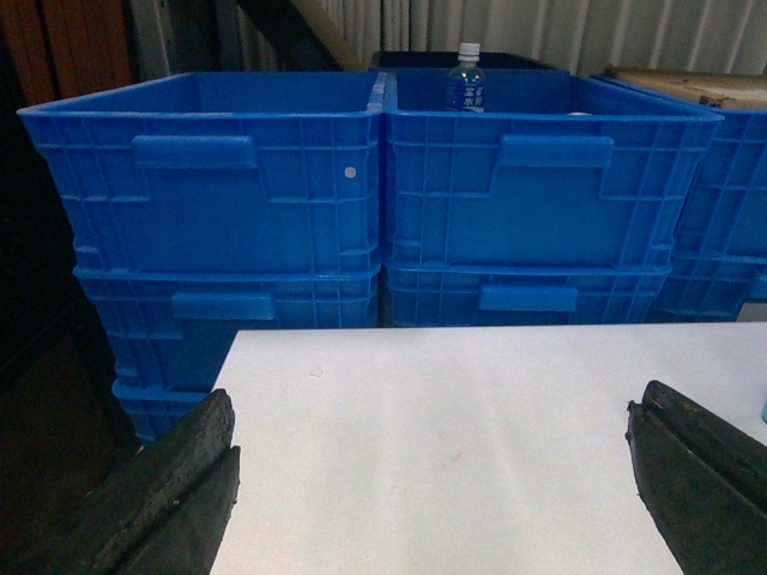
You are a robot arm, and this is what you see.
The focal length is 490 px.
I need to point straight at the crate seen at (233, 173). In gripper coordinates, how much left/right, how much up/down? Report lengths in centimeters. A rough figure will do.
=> left 15 centimetres, then down 5 centimetres
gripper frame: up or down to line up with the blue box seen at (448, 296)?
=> down
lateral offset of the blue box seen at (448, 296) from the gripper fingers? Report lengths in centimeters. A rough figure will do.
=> right 6 centimetres
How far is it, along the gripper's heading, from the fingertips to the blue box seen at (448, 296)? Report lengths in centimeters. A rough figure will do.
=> 38 centimetres
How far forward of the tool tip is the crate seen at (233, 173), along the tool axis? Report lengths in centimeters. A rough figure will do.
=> 36 centimetres
